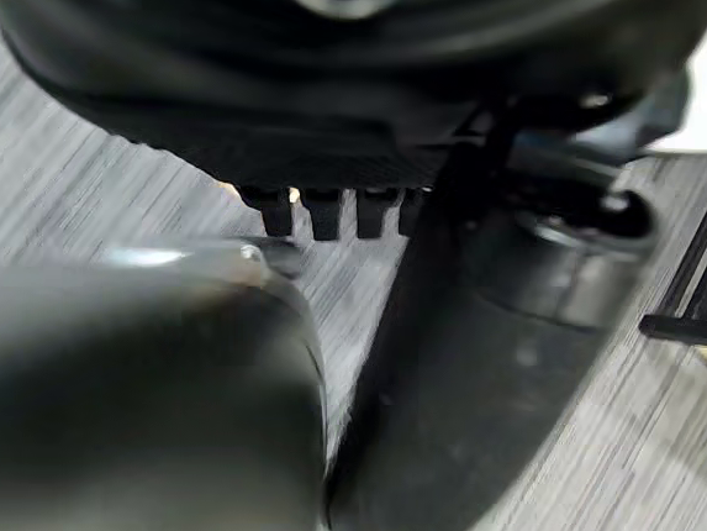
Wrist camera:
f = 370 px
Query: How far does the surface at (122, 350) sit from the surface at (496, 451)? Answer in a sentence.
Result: In the real scene, the surface at (496, 451) and the surface at (122, 350) are separated by 3 inches, point to point.
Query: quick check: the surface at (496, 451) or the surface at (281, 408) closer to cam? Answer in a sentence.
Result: Weighing the surface at (496, 451) against the surface at (281, 408) for camera distance, the nearer is the surface at (496, 451).
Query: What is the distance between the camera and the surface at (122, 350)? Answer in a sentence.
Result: In this image, the depth of the surface at (122, 350) is roughly 3 inches.
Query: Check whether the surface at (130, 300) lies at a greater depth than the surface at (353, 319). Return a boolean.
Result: False
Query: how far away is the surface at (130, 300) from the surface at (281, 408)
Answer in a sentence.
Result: The surface at (130, 300) lies at a distance from the surface at (281, 408) of about 2 inches.
